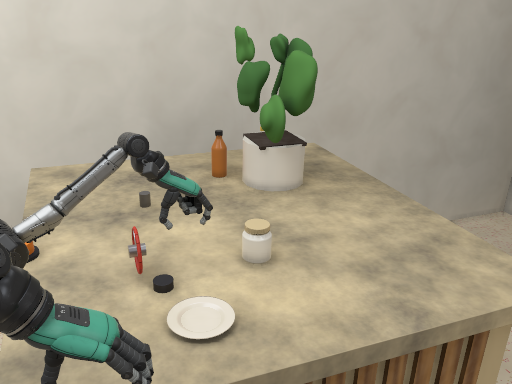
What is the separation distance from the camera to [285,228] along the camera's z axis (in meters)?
1.560

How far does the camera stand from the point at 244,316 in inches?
44.09

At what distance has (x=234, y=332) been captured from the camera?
1.065m

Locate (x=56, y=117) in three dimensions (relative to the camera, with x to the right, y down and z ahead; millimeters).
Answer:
(-1017, -380, 2374)

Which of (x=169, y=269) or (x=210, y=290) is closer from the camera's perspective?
(x=210, y=290)

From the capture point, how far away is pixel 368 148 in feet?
10.369

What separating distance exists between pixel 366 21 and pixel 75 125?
178.9 cm

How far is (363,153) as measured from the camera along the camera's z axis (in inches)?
124.43

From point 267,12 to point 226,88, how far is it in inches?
18.54

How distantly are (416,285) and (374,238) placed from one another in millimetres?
273

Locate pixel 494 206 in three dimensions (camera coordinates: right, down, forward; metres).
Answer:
(1.968, 0.120, 3.842)

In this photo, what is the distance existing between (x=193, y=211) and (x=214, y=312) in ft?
0.836

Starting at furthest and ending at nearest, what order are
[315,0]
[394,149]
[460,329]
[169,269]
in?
[394,149]
[315,0]
[169,269]
[460,329]

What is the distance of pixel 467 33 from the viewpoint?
10.216 ft

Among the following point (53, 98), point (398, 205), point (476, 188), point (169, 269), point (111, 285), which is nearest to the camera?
point (111, 285)

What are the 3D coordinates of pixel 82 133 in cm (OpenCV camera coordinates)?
(-91.2, -30.8, 244.9)

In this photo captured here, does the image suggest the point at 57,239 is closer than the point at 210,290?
No

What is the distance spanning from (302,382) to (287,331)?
11.7 cm

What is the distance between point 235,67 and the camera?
2620mm

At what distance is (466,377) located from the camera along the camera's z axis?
132.5 cm

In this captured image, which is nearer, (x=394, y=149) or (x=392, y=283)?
(x=392, y=283)

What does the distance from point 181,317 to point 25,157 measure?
170.2 centimetres

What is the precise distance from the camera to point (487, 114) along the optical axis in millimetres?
3444
